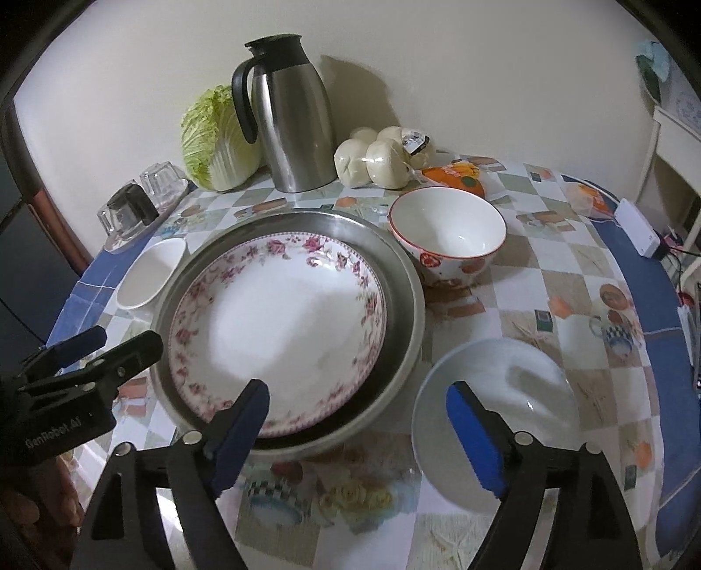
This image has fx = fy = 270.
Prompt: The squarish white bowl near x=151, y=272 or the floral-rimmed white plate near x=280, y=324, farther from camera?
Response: squarish white bowl

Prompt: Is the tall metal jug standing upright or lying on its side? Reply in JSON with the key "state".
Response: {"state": "upright"}

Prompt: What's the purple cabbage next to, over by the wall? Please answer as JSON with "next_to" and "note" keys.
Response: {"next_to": "a tall steel jug with a black lid and handle", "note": "The cabbage is pale green and white, not purple."}

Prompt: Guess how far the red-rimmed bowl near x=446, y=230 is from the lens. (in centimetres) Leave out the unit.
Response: 28.4

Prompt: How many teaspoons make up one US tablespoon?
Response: Three teaspoons

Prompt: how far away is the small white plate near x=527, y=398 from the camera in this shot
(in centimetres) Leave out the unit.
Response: 16.4

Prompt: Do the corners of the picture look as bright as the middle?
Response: No, they're darker

